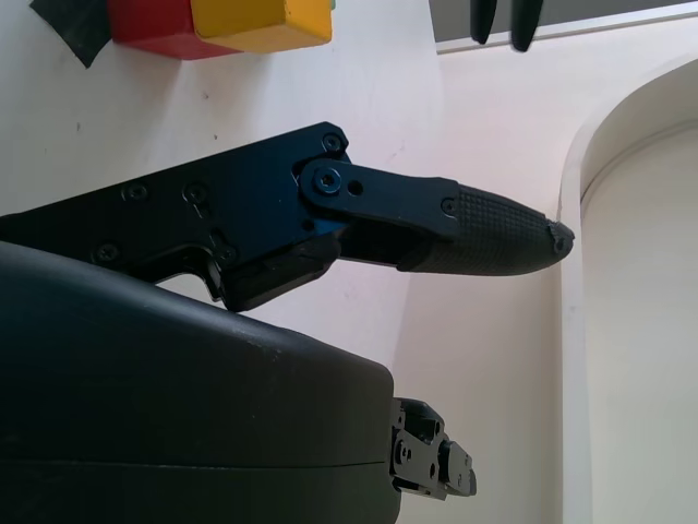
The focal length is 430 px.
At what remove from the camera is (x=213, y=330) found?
0.203ft

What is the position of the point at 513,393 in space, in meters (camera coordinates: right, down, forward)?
(0.201, 0.169, 0.554)

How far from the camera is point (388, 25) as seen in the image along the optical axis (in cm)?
51.3

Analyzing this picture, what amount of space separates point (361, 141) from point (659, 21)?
0.769 meters

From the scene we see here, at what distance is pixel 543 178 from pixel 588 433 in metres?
0.424

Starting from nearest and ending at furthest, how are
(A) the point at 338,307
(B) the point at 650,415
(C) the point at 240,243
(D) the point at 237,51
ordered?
(C) the point at 240,243 → (D) the point at 237,51 → (A) the point at 338,307 → (B) the point at 650,415

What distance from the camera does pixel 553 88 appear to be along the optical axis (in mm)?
793

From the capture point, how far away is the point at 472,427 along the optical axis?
1.786 ft

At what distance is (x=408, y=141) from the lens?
1.922 ft

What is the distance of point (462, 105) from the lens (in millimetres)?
808

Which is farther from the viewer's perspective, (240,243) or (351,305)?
(351,305)

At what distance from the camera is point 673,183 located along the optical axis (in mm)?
715

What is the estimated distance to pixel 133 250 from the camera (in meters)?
0.074

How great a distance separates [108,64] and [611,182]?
79.1 cm

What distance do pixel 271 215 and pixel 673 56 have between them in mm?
982

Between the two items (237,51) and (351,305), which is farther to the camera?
(351,305)

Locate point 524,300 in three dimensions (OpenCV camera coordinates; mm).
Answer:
(237, 53, 612)

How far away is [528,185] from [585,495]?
466mm

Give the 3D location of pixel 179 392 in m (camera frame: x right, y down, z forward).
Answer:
(-0.024, 0.017, 0.058)

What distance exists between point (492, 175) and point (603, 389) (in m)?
0.367

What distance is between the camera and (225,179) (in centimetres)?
8.3

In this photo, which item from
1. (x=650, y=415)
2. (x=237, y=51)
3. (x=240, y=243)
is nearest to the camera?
(x=240, y=243)

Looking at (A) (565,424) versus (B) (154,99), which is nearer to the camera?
(B) (154,99)
